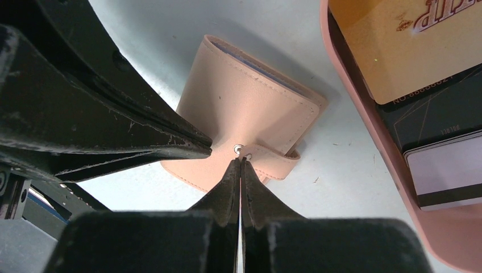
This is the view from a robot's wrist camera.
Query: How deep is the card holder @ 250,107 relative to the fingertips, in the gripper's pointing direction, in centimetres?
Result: 1.6
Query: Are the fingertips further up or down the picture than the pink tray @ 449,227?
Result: up
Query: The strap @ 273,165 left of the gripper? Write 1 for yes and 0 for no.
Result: 0
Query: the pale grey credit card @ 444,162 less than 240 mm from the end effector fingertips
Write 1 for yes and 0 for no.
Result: 1
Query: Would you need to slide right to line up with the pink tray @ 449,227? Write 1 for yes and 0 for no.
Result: 1
